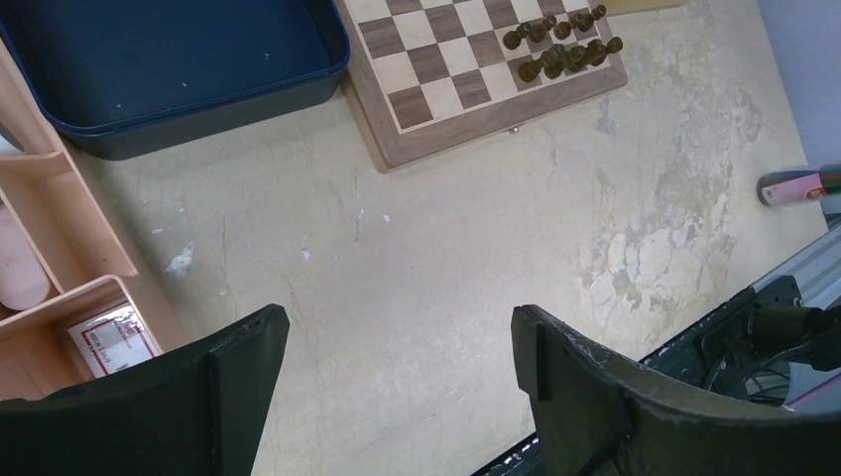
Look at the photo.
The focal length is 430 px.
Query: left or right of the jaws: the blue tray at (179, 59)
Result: Left.
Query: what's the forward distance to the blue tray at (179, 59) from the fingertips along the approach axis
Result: 21.9 cm.
